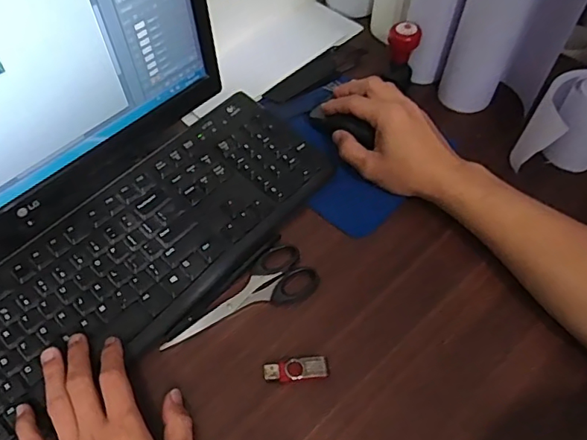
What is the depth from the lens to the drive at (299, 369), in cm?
41.7
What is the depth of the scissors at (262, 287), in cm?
45.8
